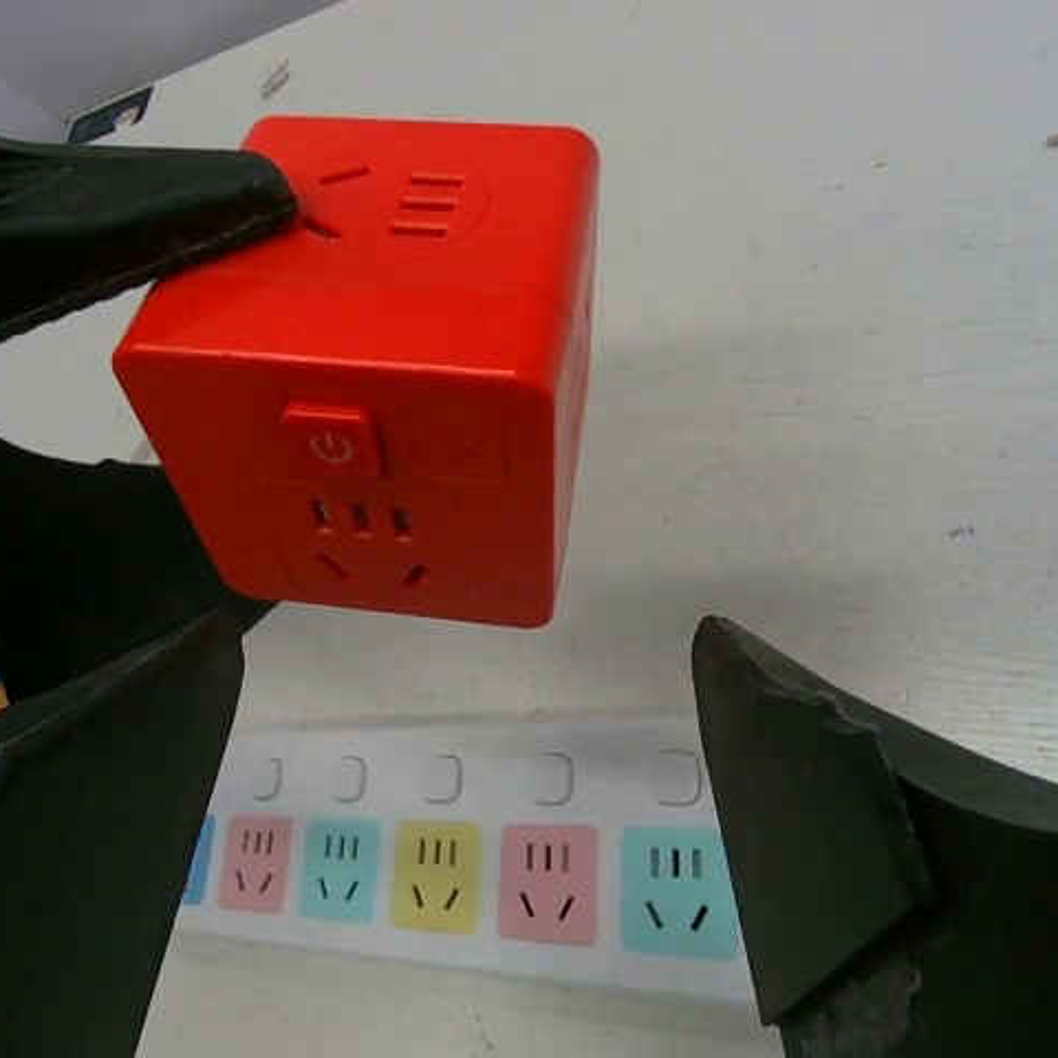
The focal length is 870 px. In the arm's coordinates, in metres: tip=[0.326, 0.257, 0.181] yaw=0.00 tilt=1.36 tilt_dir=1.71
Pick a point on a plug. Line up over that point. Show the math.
Plug: at (380, 366)
Where the gripper would land: (464, 638)
Offset right in the image ~ 0.023 m (measured in the arm's xy plane; from this camera angle, the point appears left of the landing spot)
Offset up in the image ~ 0.016 m
Image right, in the arm's axes = (cos(yaw), sin(yaw)) = (cos(0.00), sin(0.00)) = (1.000, 0.000)
Image up, in the arm's axes = (-sin(yaw), cos(yaw)) = (0.000, 1.000)
Move = offset right * image right + offset up * image up = 0.023 * (1.000, 0.000) + 0.016 * (0.000, 1.000) = (0.023, 0.016) m
Goal = tip + move = (0.326, 0.257) + (0.023, 0.016) = (0.349, 0.273) m
Distance to move = sqrt(0.023**2 + 0.016**2) = 0.028 m
Lined up before the move (within 0.02 m)? 0.028 >= 0.02, so no
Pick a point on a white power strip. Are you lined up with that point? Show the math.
White power strip: at (457, 851)
Where the gripper would land: (464, 638)
Offset right in the image ~ -0.091 m
Offset up in the image ~ -0.022 m
Image right, in the arm's axes = (cos(yaw), sin(yaw)) = (cos(0.00), sin(0.00)) = (1.000, 0.000)
Image up, in the arm's axes = (-sin(yaw), cos(yaw)) = (0.000, 1.000)
Move = offset right * image right + offset up * image up = -0.091 * (1.000, 0.000) + (-0.022) * (0.000, 1.000) = (-0.091, -0.022) m
Goal = tip + move = (0.326, 0.257) + (-0.091, -0.022) = (0.235, 0.235) m
Distance to move = sqrt((-0.091)**2 + (-0.022)**2) = 0.094 m
Lined up (within 0.02 m)? 0.094 >= 0.02, so no
